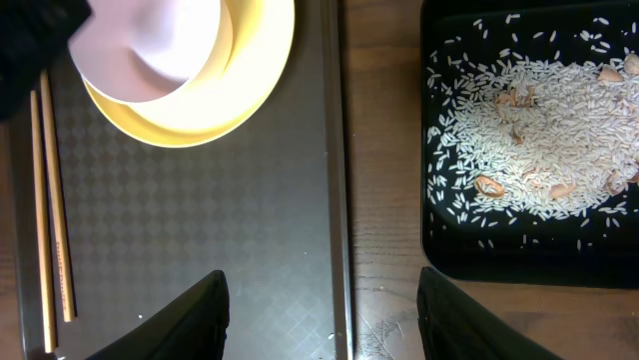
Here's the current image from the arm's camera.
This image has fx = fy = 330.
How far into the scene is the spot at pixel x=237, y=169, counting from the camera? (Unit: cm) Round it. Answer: 26 centimetres.
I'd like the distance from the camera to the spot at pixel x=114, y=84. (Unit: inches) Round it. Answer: 9 inches.
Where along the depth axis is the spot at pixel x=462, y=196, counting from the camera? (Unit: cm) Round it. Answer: 23 centimetres.
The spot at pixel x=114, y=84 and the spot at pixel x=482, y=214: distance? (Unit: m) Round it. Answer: 0.28 metres.
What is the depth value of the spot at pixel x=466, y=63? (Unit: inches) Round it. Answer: 9 inches.
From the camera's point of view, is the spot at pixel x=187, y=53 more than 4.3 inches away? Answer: Yes.
